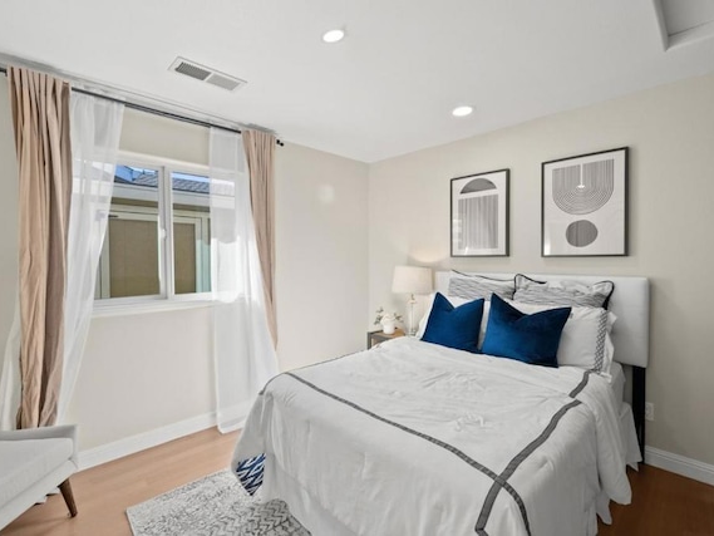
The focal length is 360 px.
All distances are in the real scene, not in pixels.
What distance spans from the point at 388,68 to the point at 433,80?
340 millimetres

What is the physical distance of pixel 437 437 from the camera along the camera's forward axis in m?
1.35

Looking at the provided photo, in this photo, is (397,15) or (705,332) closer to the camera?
(397,15)

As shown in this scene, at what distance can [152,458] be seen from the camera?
252 centimetres

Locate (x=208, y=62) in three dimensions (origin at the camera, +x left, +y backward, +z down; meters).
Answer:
(0.85, -2.06, -1.18)

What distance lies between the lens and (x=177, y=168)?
113 inches

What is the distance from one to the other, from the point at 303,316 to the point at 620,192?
280 centimetres

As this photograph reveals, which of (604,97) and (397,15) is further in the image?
(604,97)

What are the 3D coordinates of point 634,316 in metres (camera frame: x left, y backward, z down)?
(-1.83, -2.39, 0.32)

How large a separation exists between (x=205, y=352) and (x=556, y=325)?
2.62m

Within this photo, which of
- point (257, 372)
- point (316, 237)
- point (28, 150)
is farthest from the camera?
point (316, 237)

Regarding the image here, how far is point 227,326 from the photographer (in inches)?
118

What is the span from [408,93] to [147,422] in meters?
3.02

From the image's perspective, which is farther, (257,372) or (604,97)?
(257,372)

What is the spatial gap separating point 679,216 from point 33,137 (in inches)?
155

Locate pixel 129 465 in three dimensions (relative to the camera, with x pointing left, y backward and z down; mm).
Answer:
(1541, -2435, 1336)

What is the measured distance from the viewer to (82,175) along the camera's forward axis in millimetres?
2273

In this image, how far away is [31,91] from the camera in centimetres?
206

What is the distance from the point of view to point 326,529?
5.29 ft

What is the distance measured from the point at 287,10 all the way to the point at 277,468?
2277mm

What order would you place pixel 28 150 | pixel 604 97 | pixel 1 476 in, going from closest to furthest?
pixel 1 476 < pixel 28 150 < pixel 604 97

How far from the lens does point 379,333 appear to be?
147 inches

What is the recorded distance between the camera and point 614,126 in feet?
8.28
